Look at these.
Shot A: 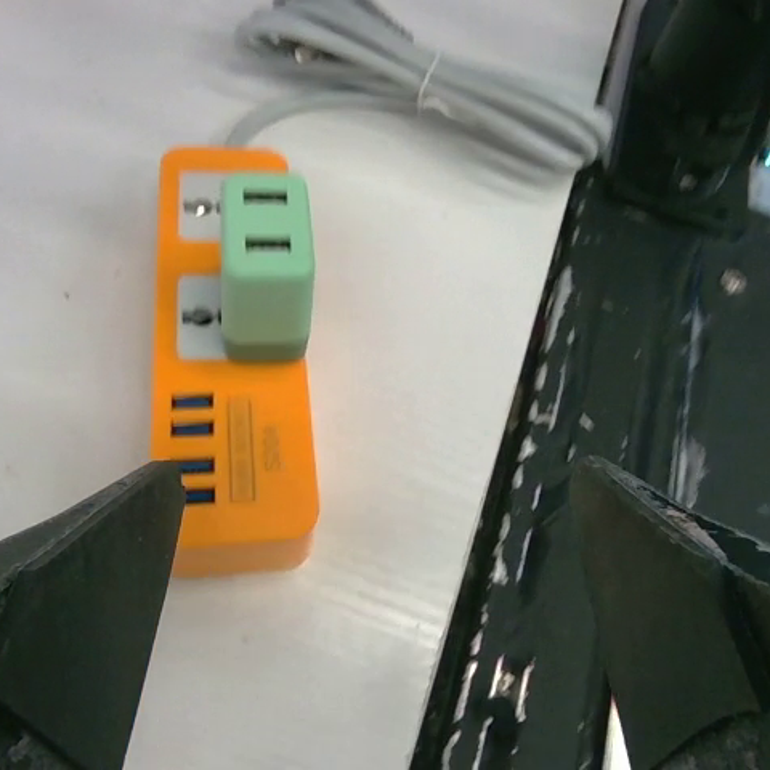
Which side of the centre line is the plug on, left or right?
left
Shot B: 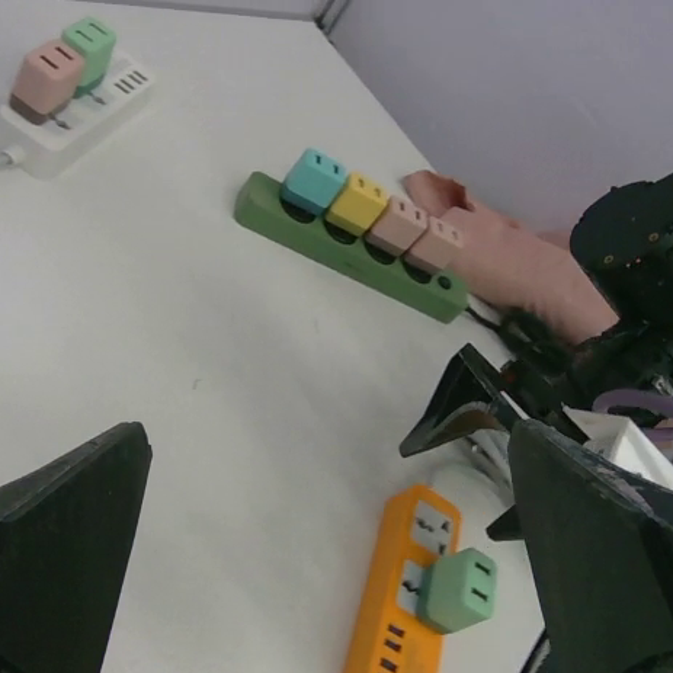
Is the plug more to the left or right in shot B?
left
